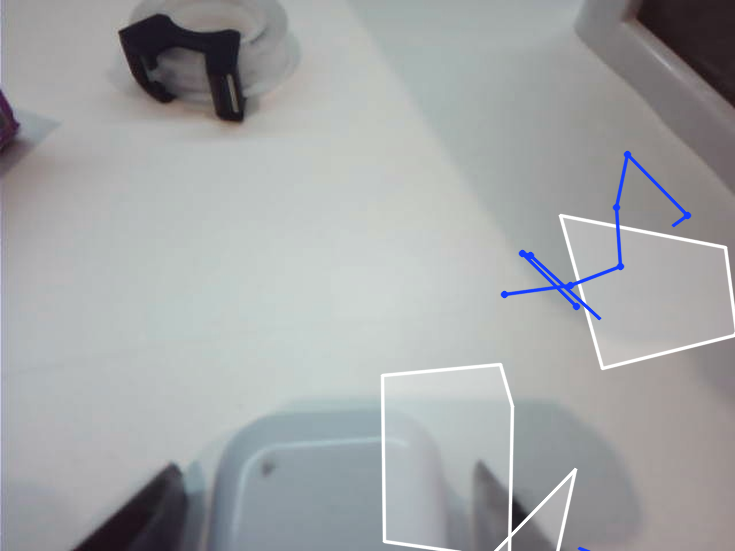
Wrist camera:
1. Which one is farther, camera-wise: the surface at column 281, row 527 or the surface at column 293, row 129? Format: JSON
{"estimate": "surface at column 293, row 129"}
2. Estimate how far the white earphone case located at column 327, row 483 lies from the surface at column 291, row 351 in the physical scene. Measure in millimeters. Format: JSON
{"estimate_mm": 41}
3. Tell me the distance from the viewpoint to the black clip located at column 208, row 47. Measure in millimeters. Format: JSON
{"estimate_mm": 153}
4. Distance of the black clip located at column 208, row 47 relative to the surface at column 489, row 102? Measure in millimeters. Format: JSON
{"estimate_mm": 91}
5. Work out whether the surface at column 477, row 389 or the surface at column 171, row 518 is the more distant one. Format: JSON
{"estimate": "surface at column 477, row 389"}
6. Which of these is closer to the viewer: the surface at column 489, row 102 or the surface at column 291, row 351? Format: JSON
{"estimate": "surface at column 291, row 351"}
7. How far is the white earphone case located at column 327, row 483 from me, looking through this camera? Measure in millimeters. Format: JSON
{"estimate_mm": 90}
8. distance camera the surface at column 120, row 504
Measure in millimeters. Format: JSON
{"estimate_mm": 105}
